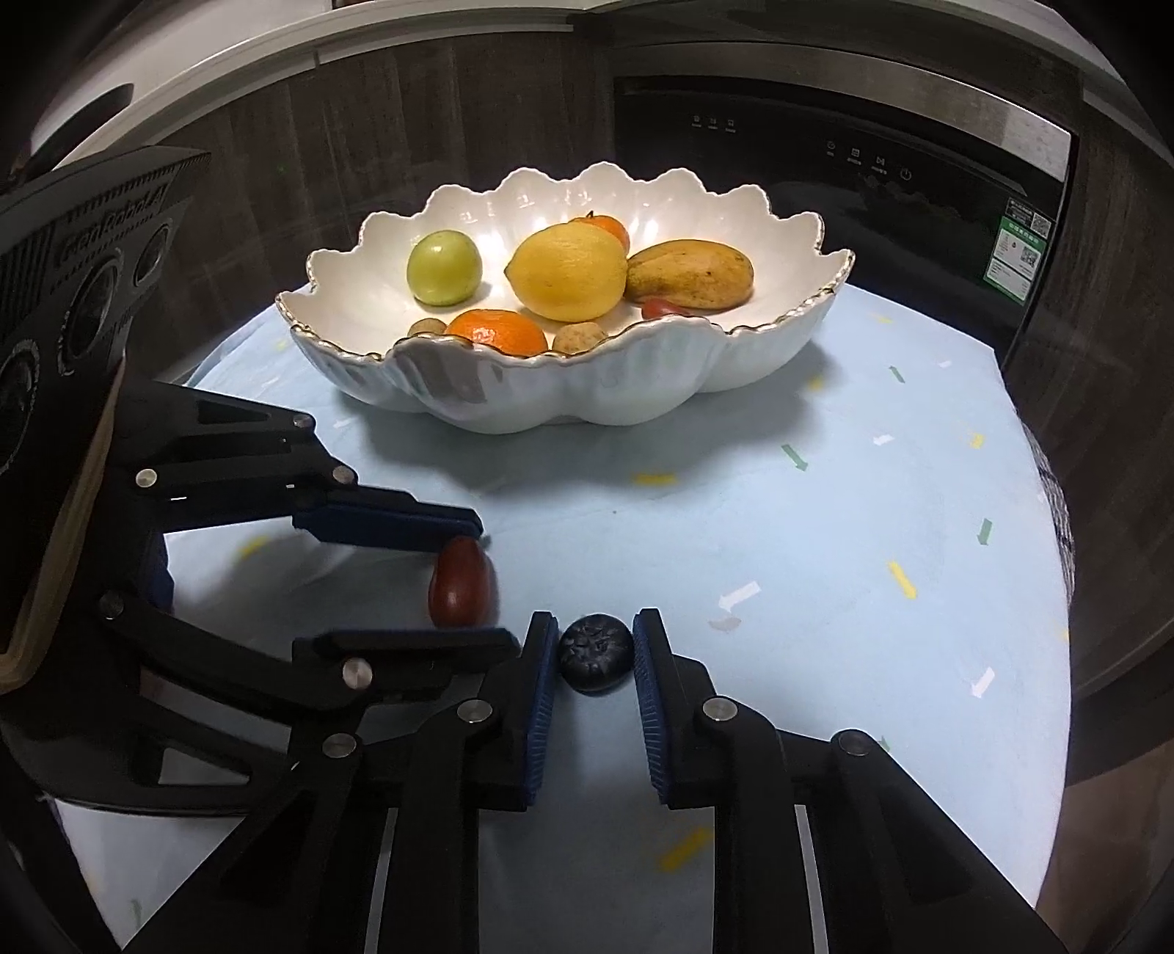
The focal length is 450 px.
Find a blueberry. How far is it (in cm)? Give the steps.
Location: (596, 650)
Edges: (595, 613), (595, 692)
Span in the image = 692 − 613 = 79 px
Real span ≈ 2.1 cm
Distance from the camera = focal length × real span ÷ span in the image = 450 × 2.1 ÷ 79 = 12.0 cm
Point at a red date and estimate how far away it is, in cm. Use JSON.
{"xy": [458, 591], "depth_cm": 12.4}
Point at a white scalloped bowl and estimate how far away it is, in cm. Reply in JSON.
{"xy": [356, 312], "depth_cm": 21.4}
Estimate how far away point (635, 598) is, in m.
0.136
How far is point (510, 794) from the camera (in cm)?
6.6
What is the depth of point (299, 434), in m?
0.119
